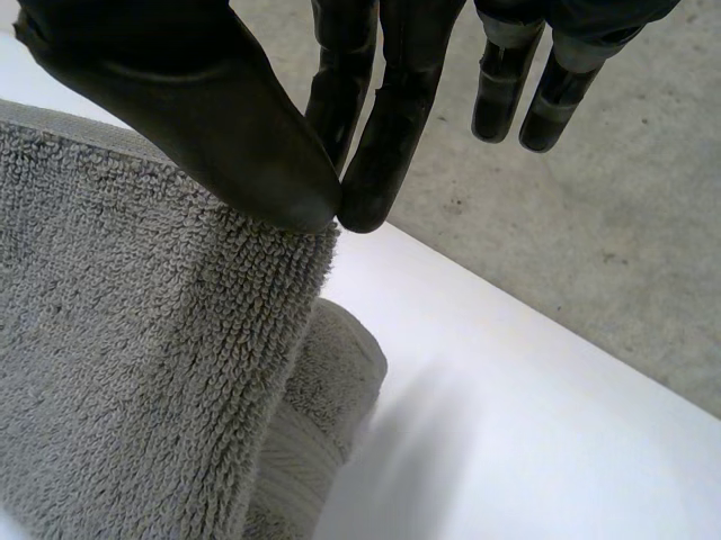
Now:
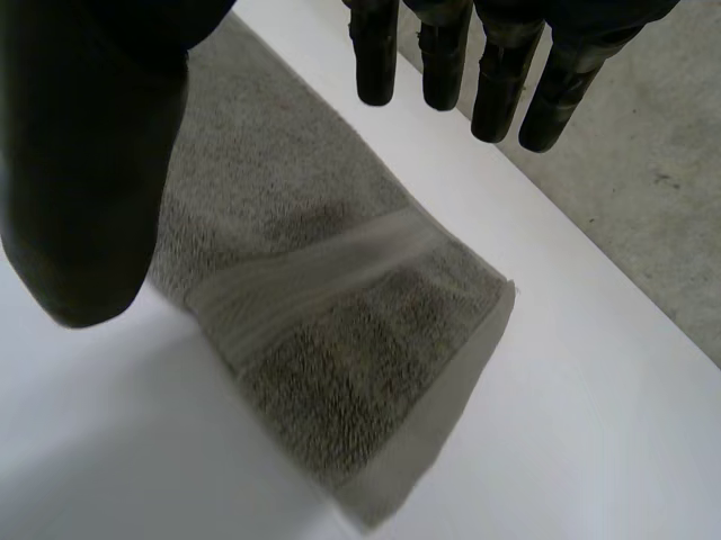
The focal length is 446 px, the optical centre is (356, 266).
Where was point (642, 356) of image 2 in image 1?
[658, 440]
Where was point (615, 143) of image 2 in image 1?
[557, 235]
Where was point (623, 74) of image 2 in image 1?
[544, 176]
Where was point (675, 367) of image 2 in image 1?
[691, 440]
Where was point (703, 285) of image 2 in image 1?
[682, 347]
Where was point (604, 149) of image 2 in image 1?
[549, 242]
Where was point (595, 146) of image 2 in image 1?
[540, 241]
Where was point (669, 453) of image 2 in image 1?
out of view
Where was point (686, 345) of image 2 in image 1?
[690, 411]
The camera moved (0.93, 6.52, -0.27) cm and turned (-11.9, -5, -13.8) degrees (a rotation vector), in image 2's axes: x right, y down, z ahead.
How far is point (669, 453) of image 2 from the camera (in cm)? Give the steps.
In image 1: out of view, so can't triangulate
Depth by eye ≈ 40.0 cm
